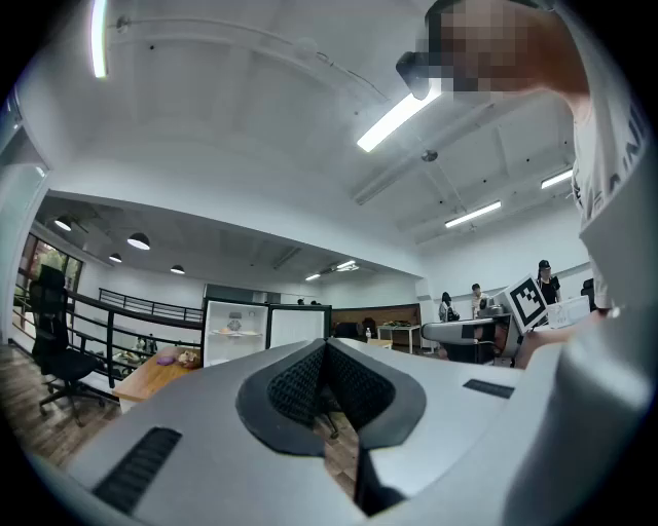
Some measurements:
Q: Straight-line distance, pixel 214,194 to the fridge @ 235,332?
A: Approx. 5.6 ft.
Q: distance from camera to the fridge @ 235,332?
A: Approx. 3.0 ft.
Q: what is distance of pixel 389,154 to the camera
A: Approx. 7.3 ft.
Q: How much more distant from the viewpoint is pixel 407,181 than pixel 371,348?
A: Approx. 8.2 ft.
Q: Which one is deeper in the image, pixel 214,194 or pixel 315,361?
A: Pixel 214,194.
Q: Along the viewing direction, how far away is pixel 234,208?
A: Approx. 5.8 ft.
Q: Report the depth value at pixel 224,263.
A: Approx. 16.2 ft.
